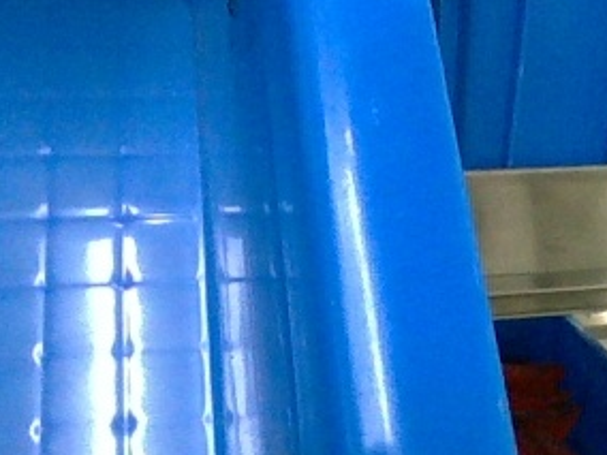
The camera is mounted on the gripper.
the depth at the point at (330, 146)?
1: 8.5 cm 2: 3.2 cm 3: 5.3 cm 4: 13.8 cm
1
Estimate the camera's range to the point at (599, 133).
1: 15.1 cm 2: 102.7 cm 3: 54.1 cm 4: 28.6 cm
3
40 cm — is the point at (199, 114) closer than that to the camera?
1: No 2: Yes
2
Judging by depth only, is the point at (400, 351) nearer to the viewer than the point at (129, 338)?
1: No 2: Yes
2
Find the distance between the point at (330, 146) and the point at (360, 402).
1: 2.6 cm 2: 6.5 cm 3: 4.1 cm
1
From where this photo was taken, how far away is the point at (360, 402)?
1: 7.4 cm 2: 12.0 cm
1
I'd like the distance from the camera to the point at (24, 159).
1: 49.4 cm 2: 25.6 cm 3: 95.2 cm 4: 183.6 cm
2
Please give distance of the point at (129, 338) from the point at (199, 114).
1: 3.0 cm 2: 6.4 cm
2
